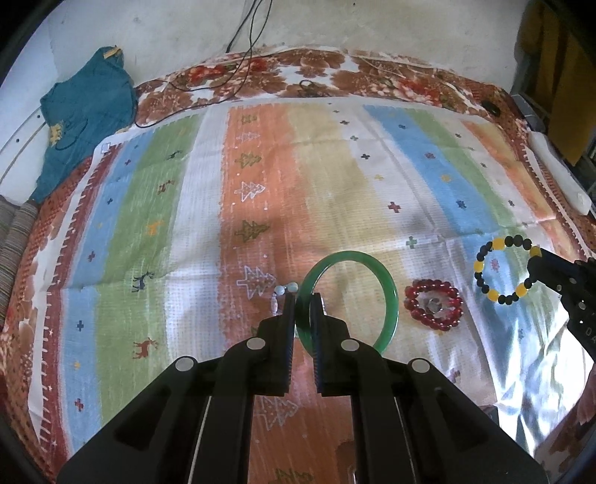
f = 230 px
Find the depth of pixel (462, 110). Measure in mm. Roughly 541 millimetres.
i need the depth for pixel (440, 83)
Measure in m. Looks like 0.561 metres.
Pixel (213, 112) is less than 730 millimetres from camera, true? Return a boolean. true
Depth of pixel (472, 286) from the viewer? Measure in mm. That's 237 millimetres.
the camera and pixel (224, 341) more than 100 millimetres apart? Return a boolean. true
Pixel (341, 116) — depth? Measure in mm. Looks like 432 millimetres.
